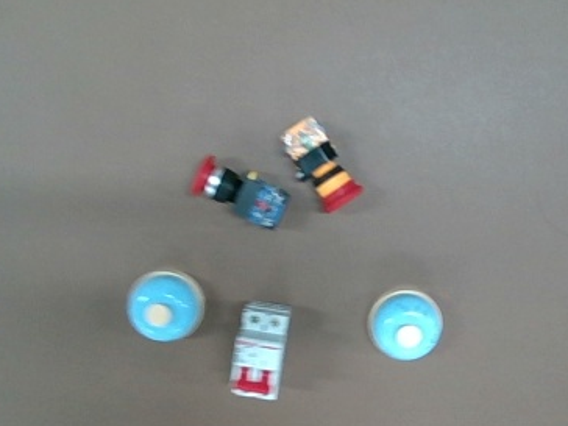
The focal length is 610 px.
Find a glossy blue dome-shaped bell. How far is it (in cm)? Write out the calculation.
Position in the image: (164, 298)
Opposite edges: (128, 305), (203, 305)
Span in the image = 203 − 128 = 75 px
True span ≈ 6.3 cm
Distance from the camera = focal length × true span / span in the image = 610 × 6.3 / 75 = 51.2 cm
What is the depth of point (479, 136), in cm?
52.0
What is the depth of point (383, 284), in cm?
54.6
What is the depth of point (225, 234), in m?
0.54
